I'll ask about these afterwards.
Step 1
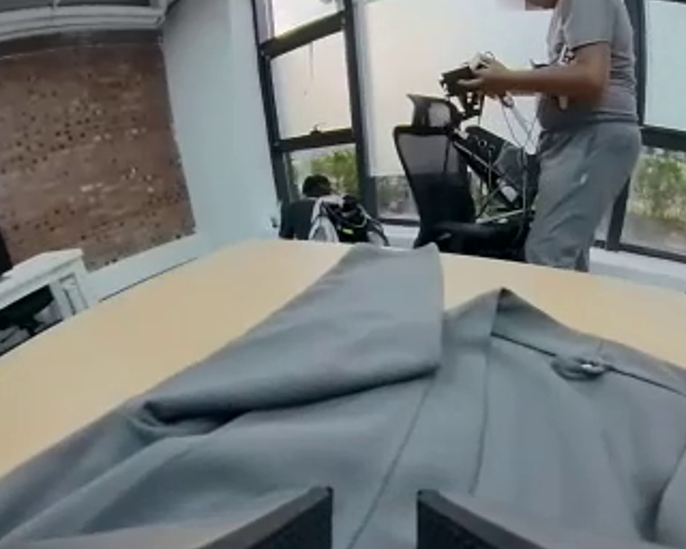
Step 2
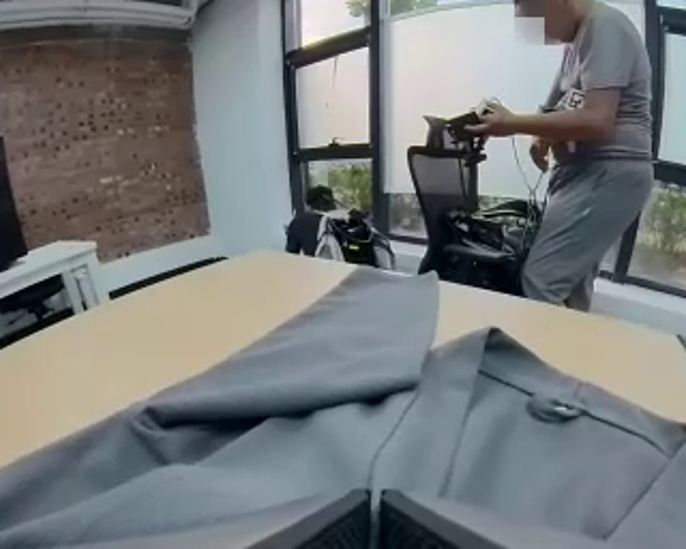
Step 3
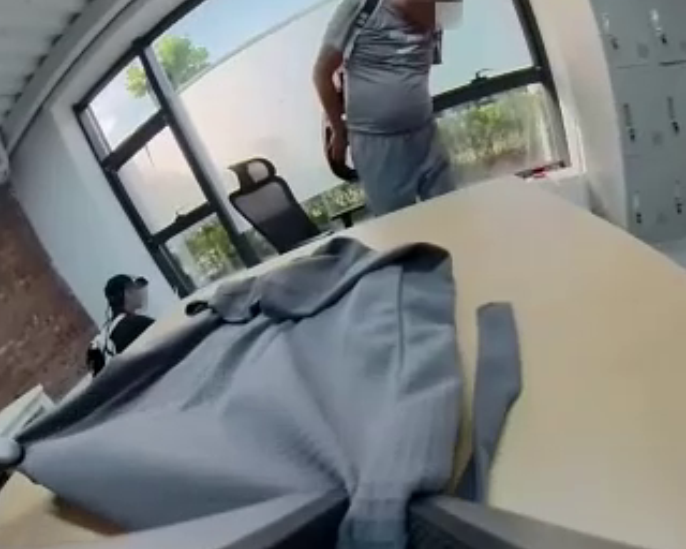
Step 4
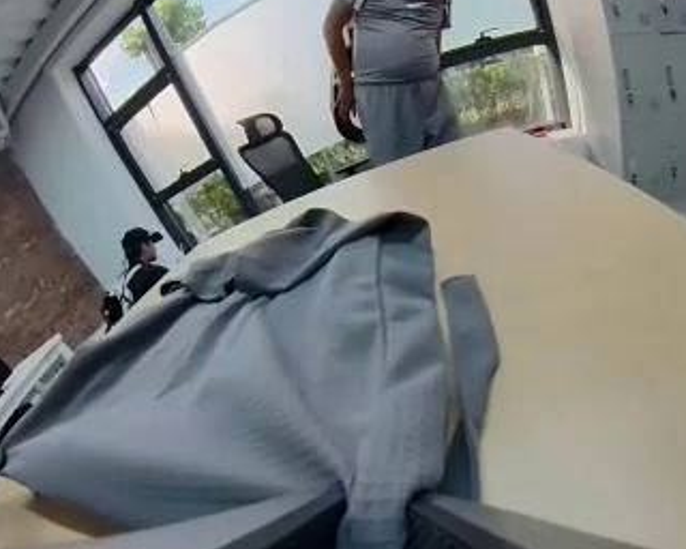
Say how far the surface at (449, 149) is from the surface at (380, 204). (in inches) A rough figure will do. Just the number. 12
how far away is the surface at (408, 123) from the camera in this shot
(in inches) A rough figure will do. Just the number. 54
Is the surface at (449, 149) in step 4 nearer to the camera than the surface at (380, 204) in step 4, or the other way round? surface at (380, 204) in step 4
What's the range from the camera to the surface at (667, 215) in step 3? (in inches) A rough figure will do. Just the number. 49
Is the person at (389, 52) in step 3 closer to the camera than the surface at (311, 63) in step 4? Yes.
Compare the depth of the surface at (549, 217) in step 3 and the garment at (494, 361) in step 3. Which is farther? surface at (549, 217) in step 3
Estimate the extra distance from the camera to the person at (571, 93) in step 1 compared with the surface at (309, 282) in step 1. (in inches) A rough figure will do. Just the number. 13
